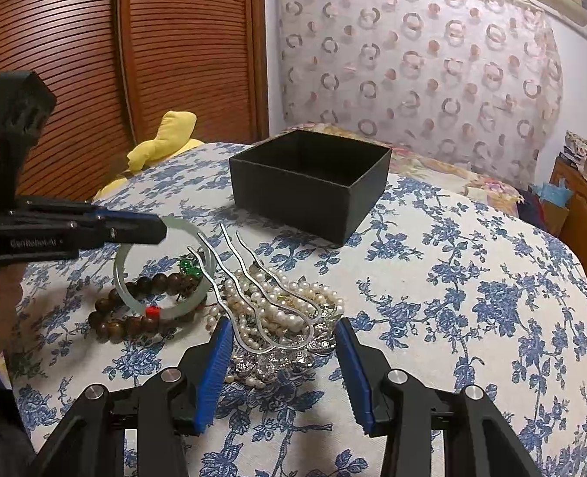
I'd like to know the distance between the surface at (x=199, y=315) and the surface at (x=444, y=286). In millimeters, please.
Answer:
189 millimeters
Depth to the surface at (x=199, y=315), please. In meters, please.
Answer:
0.173 meters
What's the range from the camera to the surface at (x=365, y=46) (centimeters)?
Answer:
160.4 centimeters
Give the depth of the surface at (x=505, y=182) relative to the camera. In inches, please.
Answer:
61.5 inches
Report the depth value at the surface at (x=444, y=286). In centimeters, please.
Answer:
18.9 centimeters
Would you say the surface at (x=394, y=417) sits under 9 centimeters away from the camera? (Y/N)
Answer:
Y
